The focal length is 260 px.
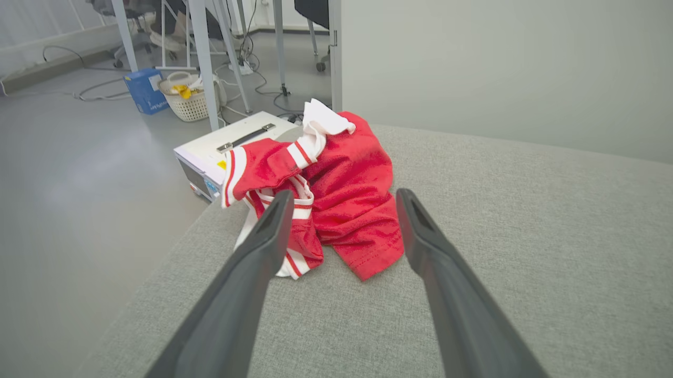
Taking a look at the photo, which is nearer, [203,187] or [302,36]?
[203,187]

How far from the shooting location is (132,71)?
118.3cm

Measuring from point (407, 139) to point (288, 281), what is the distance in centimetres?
25.9

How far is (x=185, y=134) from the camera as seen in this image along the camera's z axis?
107.1cm

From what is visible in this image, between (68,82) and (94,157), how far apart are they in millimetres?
1168

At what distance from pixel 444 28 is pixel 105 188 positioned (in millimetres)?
1101

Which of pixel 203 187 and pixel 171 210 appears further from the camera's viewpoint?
pixel 171 210

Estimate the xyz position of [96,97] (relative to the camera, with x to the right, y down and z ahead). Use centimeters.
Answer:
(-137.1, -47.7, 141.3)

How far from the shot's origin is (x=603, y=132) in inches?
18.79

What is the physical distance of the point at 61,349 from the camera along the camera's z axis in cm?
49.5

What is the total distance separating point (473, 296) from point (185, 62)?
2.180 m

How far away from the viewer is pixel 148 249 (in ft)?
2.185

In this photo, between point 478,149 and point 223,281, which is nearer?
point 223,281

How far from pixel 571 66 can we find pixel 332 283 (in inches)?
22.12

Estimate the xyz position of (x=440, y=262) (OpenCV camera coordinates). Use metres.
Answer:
(0.030, 0.024, 0.074)

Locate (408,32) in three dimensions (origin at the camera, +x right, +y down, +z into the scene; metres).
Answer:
(0.145, -0.292, 0.501)

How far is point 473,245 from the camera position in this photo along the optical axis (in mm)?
220

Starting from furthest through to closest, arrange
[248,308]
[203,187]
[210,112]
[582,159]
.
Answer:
[210,112] → [203,187] → [582,159] → [248,308]

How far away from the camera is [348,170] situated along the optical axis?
227 millimetres

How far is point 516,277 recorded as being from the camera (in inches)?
7.73

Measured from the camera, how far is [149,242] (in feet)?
2.243

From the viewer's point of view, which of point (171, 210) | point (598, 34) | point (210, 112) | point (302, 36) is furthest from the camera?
point (302, 36)

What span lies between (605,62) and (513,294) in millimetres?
496
